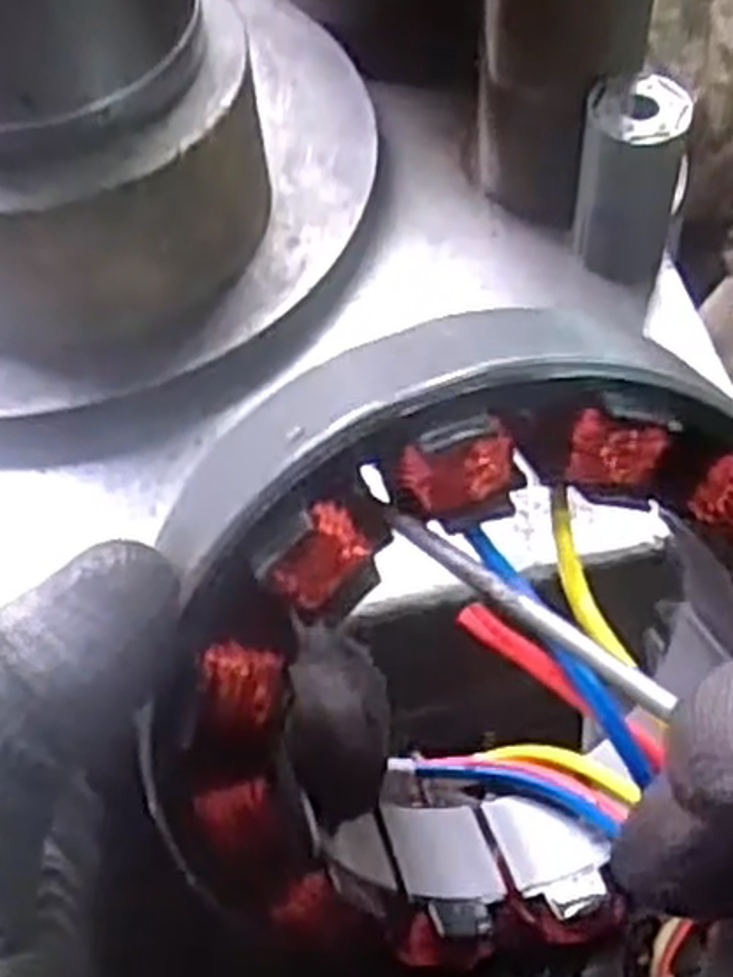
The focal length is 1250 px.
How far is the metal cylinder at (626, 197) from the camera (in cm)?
48.4
